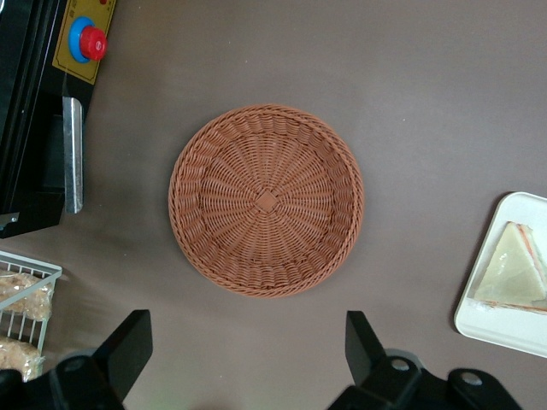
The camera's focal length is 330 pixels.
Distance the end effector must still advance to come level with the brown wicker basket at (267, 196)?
38.1 centimeters
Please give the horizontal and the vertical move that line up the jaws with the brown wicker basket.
right: 0.0 centimeters and up: 1.0 centimeters
